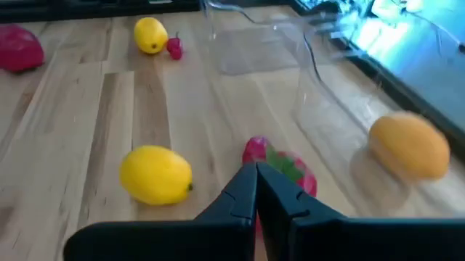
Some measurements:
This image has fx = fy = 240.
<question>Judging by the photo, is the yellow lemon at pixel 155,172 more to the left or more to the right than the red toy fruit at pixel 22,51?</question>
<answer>Right.</answer>
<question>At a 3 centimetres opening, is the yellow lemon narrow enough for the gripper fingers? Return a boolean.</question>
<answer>False</answer>
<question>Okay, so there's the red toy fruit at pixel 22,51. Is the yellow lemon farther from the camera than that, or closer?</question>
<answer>Closer.</answer>
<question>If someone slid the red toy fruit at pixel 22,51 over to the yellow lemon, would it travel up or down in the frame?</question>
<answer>Down.</answer>
